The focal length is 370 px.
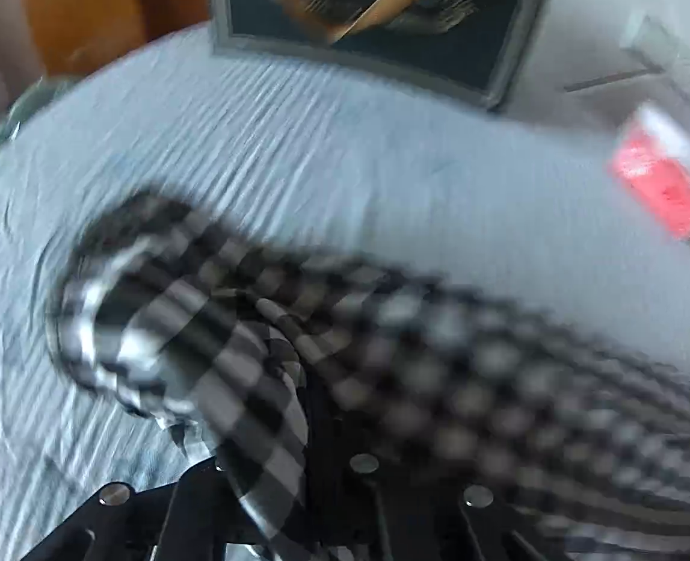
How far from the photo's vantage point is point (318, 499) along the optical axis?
7.5 cm

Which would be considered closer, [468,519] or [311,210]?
[468,519]

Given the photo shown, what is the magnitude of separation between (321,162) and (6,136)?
55.1cm

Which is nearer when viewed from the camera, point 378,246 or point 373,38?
point 378,246

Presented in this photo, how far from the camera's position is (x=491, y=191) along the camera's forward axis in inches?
9.58

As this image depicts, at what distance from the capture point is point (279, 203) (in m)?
0.209

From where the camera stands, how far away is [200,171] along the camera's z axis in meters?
0.216

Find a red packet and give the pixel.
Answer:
(662, 173)

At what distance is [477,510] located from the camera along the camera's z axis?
0.215 ft

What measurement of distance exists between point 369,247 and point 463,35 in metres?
0.211

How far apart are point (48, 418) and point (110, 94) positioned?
0.287 meters

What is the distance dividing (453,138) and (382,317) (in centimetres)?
18.0

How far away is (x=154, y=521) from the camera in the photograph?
0.062m

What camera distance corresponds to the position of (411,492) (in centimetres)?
7.3

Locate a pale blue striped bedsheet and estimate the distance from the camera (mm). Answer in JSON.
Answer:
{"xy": [54, 431], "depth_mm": 123}

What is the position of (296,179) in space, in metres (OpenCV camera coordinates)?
(-0.029, -0.062, 0.221)

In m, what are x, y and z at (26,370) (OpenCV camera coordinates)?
(-0.162, 0.046, 0.134)

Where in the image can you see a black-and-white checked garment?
[269,347]

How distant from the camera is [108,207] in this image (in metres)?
0.193

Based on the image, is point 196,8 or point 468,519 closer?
point 468,519
